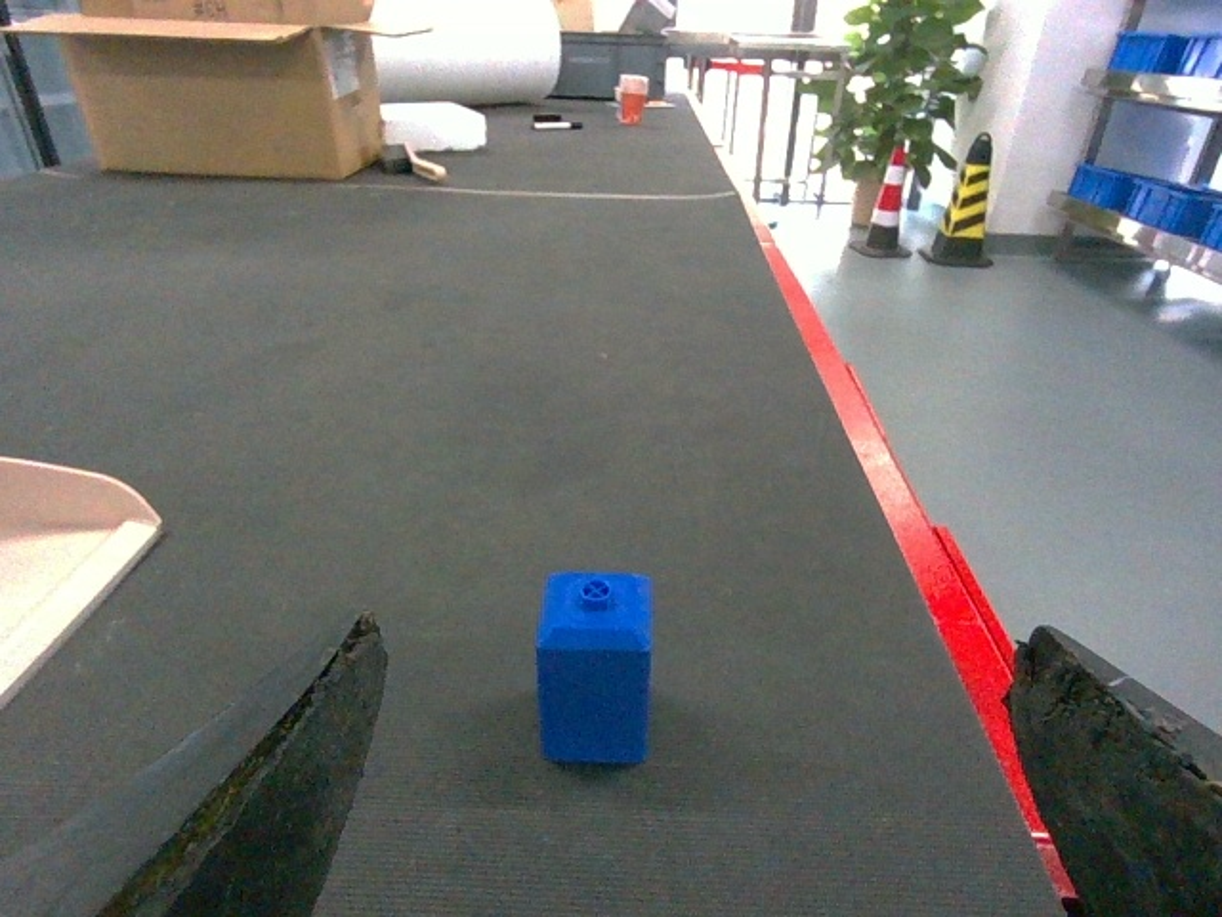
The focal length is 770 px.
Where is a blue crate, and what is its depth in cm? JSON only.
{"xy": [596, 621], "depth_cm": 30.5}
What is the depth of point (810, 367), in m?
0.740
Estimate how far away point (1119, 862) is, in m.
0.080
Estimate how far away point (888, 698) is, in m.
0.373
